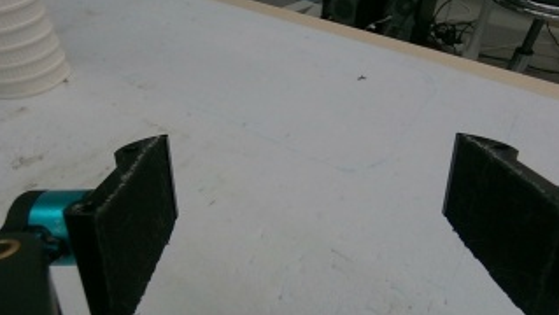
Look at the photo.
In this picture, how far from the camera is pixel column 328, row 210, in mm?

244

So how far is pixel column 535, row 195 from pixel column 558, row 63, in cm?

211.7

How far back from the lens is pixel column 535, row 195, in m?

0.076

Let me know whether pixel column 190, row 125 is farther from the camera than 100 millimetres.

Yes

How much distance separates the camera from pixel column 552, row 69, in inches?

67.5

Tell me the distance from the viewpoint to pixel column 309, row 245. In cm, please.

22.4

